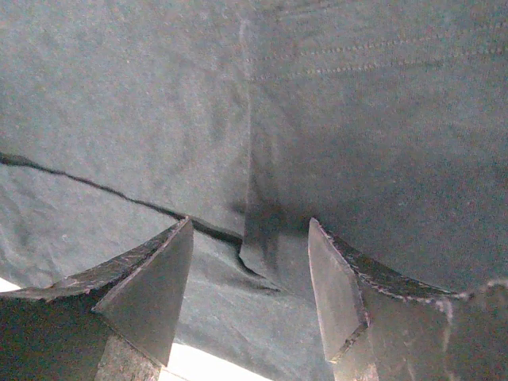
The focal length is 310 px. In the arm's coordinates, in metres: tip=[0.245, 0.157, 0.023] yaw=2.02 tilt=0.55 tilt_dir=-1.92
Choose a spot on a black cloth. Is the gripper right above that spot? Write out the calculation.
Black cloth: at (255, 117)
Where the gripper would land: (259, 214)
Error right in the picture ≈ -0.003 m
Error up in the picture ≈ 0.050 m
Picture right, in the arm's axes = (cos(yaw), sin(yaw)) = (cos(2.02), sin(2.02)) = (-0.434, 0.901)
Picture up, in the arm's axes = (-sin(yaw), cos(yaw)) = (-0.901, -0.434)
Move = error right * picture right + error up * picture up = -0.003 * (-0.434, 0.901) + 0.050 * (-0.901, -0.434) = (-0.044, -0.024) m
New position = tip + move = (0.245, 0.157) + (-0.044, -0.024) = (0.201, 0.133) m
Distance to move = sqrt((-0.044)^2 + (-0.024)^2) = 0.050 m
Lined up (within 0.02 m)? 0.050 >= 0.02, so no
